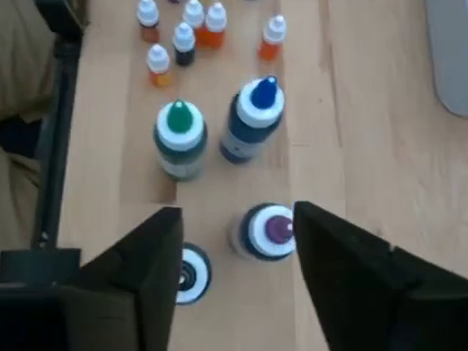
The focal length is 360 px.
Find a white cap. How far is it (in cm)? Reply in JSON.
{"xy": [217, 20], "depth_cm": 29.7}
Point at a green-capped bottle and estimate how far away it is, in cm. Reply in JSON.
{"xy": [179, 127], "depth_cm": 20.4}
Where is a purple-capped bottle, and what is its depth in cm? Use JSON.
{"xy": [261, 234], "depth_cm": 19.4}
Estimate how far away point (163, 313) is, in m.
0.079
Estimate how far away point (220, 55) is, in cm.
33.0
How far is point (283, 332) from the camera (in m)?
0.260
